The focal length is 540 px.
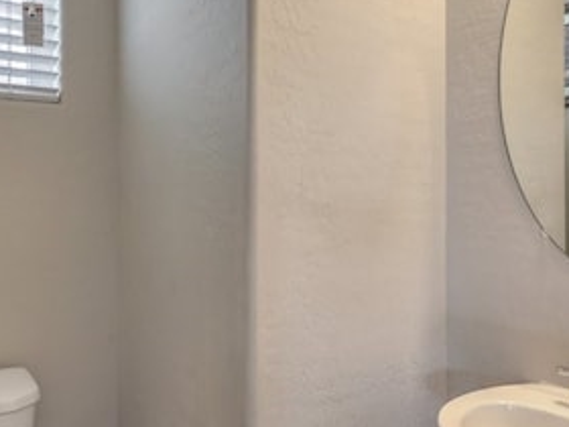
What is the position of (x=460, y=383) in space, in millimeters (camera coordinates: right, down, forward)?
(425, 410, 1339)

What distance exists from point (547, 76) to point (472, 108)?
0.58 ft

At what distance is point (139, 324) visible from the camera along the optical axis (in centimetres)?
152

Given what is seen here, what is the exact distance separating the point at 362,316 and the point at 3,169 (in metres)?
1.06

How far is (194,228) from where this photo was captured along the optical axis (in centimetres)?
122

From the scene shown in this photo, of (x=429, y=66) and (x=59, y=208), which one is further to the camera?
(x=59, y=208)

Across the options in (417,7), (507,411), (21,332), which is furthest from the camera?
(21,332)

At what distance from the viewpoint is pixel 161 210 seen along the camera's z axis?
1.38m

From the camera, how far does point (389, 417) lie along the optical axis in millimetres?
1250

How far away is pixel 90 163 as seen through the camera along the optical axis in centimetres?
161

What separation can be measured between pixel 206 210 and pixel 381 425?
62 cm

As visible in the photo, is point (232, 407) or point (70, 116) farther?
point (70, 116)

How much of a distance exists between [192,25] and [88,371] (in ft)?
3.52

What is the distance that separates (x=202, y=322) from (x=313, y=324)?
26cm

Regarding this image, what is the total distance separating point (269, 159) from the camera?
3.39 feet

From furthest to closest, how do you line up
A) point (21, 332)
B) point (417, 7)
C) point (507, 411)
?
point (21, 332), point (417, 7), point (507, 411)

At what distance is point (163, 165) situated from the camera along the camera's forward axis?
1.36 meters

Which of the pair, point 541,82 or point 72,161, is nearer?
point 541,82

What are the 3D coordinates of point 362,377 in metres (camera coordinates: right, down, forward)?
(0.17, 0.36, 1.20)

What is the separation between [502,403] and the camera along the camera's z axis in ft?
3.55

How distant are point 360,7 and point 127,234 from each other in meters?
0.93

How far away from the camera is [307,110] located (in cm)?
109

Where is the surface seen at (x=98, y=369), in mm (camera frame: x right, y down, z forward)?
(-574, 473, 1652)
